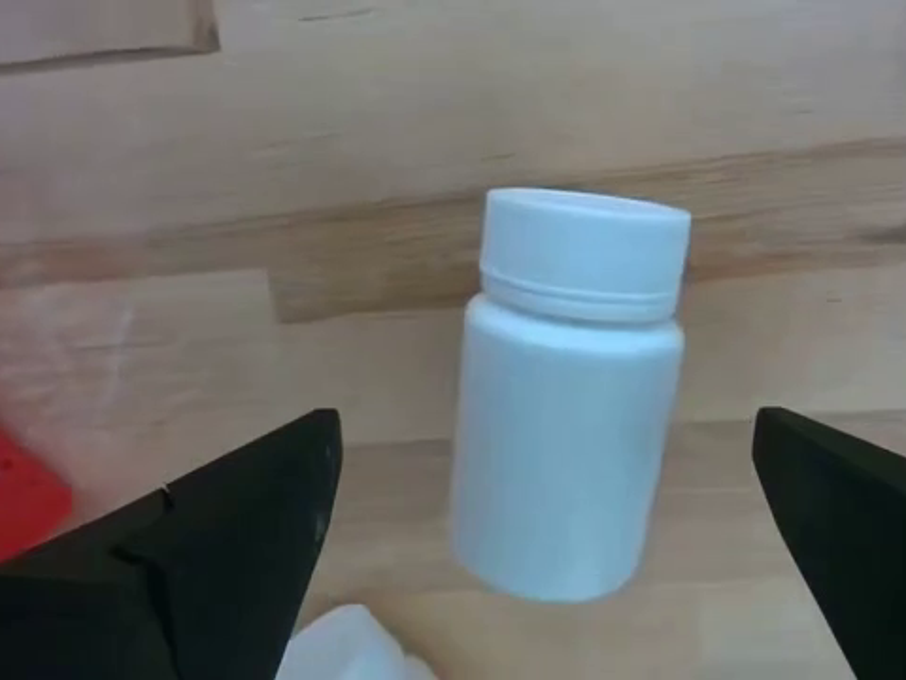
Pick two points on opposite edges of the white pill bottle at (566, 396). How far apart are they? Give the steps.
Real size ≈ 3.8 cm
Endpoints: (459, 385), (673, 408)
Size in the image = sqrt((673 - 459)^2 + (408 - 385)^2) = 215 px
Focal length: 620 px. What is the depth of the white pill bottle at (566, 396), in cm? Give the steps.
Distance = focal length * real size / size in the image = 620 * 3.8 / 215 = 11.0 cm
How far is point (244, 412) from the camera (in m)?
0.144
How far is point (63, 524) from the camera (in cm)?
15.4
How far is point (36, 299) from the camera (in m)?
0.138
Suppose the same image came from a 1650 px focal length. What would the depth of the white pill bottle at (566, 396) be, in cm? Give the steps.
Distance = focal length * real size / size in the image = 1650 * 3.8 / 215 = 29.2 cm
